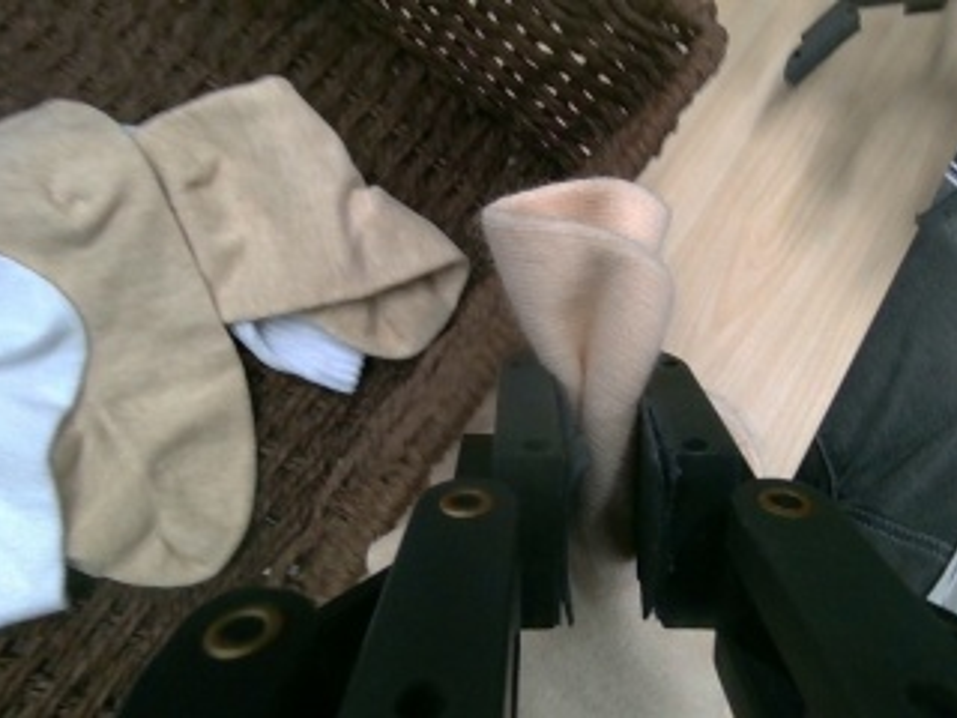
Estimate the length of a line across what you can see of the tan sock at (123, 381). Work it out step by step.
True size ≈ 16.4 cm
Opposite edges: (20, 113), (200, 579)
Size in pixels = √((200 − 20)² + (579 − 113)²) = 500 px
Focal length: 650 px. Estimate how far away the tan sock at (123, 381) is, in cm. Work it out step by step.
Depth = focal length × true size / size in pixels = 650 × 16.4 / 500 = 21.3 cm
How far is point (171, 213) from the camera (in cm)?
22.1
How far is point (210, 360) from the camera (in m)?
0.23
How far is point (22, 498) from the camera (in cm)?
20.3
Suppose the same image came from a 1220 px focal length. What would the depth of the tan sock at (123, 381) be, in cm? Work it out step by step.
Depth = focal length × true size / size in pixels = 1220 × 16.4 / 500 = 40.0 cm
